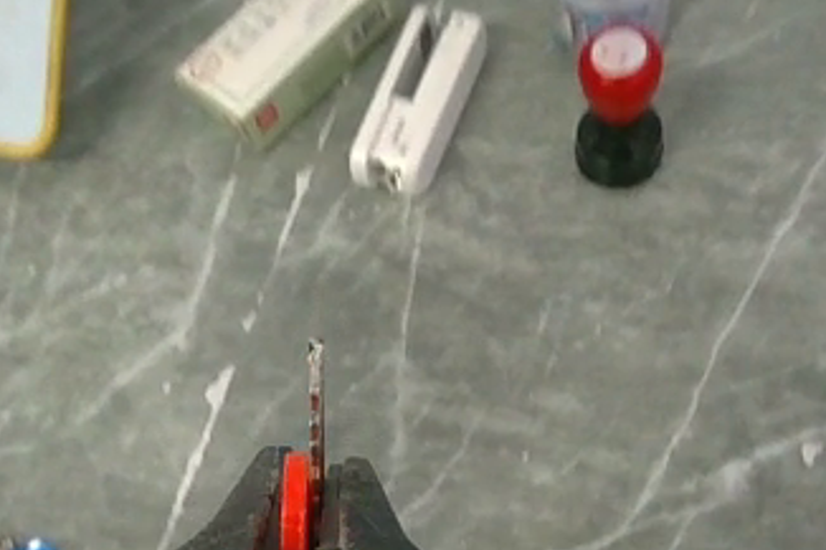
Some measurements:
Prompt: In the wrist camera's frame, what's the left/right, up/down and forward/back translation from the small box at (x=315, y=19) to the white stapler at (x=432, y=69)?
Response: 5.9 cm to the right / 3.2 cm down / 2.0 cm back

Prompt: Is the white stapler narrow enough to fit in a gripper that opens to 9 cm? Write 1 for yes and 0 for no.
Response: 1

